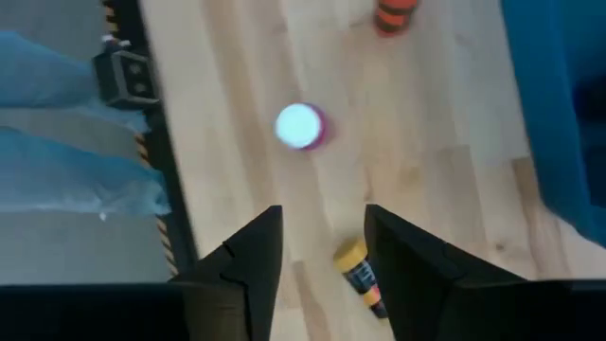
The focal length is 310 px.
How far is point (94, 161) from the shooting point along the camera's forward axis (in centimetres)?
79.4

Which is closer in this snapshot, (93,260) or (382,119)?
(382,119)

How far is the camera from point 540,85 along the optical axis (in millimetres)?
214

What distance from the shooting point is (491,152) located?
0.26 meters

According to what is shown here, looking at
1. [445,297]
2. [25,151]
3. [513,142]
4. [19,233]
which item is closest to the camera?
[445,297]

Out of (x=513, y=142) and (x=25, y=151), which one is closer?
(x=513, y=142)

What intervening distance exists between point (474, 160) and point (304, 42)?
18.4 cm

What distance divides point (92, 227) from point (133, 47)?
123.4cm

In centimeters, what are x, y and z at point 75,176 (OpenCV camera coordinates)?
(-53.8, 2.0, 72.5)

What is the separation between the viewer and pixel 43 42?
1.30 metres

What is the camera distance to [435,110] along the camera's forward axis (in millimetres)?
266

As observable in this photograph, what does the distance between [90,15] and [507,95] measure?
1.54 meters

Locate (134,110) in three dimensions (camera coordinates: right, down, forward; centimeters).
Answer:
(-16.1, -5.6, 29.6)

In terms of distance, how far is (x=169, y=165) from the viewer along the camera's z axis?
1.057 feet

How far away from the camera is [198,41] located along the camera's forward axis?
11.92 inches

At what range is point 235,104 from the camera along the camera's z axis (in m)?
0.30

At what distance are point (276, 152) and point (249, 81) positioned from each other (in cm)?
7.3
